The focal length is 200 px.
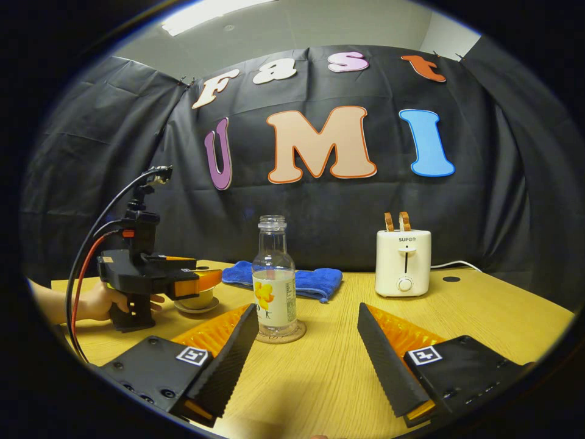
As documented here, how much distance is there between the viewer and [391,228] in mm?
538

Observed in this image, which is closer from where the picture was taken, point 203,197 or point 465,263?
point 465,263

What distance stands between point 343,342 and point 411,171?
2.250 ft

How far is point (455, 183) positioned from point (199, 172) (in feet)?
4.055

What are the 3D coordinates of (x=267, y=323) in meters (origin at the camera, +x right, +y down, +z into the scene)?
(-0.046, 0.199, 0.284)

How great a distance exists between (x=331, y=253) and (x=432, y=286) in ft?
1.340

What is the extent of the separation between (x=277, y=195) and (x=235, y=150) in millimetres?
352

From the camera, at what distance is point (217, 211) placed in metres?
0.907

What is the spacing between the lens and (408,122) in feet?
2.002

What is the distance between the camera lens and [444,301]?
32.9cm

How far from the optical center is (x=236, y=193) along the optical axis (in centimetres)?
86.1

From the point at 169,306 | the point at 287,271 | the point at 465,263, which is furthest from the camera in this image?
the point at 465,263

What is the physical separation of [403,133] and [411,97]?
255mm

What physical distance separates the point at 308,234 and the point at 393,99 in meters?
0.794

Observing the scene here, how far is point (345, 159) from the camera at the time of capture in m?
0.699

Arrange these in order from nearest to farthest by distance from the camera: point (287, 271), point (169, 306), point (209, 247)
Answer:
1. point (287, 271)
2. point (169, 306)
3. point (209, 247)

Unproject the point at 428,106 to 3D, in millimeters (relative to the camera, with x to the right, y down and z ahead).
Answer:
(594, -595, 568)

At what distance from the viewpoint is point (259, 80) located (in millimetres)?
846

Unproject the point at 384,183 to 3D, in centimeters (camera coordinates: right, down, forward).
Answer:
(34.2, -15.5, 65.8)

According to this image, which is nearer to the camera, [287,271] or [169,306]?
[287,271]

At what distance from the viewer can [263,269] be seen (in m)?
0.290

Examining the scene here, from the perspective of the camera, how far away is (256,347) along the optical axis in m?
0.255

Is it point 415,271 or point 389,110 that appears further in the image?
point 389,110
